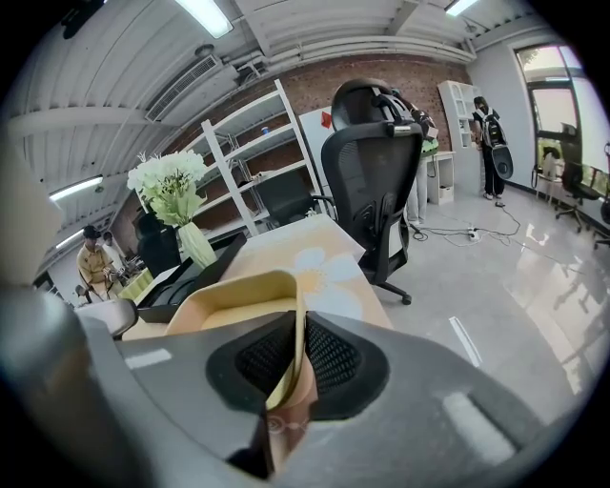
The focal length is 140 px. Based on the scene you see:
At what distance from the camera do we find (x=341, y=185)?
40.8cm

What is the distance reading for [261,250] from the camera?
0.353m

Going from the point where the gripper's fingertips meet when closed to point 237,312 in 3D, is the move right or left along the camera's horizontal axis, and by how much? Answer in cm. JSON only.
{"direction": "left", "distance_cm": 7.0}

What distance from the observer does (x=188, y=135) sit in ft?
5.977

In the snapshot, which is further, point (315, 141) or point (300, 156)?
point (300, 156)

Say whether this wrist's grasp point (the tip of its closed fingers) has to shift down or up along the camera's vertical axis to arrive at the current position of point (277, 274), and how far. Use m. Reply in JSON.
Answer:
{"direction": "up", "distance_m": 0.020}

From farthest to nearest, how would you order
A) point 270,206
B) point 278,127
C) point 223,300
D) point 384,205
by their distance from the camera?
point 278,127, point 270,206, point 384,205, point 223,300

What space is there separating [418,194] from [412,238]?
52.0cm

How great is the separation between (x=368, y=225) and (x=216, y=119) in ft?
9.075

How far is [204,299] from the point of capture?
154 millimetres

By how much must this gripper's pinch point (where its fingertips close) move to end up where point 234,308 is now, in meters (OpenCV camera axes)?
(-0.075, 0.028, 0.051)

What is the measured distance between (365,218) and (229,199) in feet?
7.836

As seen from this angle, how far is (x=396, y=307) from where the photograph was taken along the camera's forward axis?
796 mm

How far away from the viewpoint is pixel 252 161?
199.3 centimetres

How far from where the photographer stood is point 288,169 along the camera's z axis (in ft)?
5.125

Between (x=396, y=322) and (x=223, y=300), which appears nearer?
(x=223, y=300)

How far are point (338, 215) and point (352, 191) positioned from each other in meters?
0.100

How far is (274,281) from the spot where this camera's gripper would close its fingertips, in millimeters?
48

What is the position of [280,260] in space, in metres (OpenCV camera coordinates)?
(-0.042, 0.036, 0.275)

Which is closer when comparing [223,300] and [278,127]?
[223,300]

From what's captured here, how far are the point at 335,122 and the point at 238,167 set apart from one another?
81.91 inches

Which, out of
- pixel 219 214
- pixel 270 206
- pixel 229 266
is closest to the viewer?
pixel 229 266

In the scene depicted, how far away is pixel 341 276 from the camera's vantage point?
18.5 centimetres

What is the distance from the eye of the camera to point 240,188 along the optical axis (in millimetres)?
1653

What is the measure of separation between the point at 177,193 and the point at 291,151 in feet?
6.833

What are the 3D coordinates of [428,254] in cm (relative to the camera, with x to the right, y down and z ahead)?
(112.1, 11.7, 104.0)

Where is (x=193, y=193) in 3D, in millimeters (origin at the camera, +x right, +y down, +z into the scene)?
(-235, -103, 259)
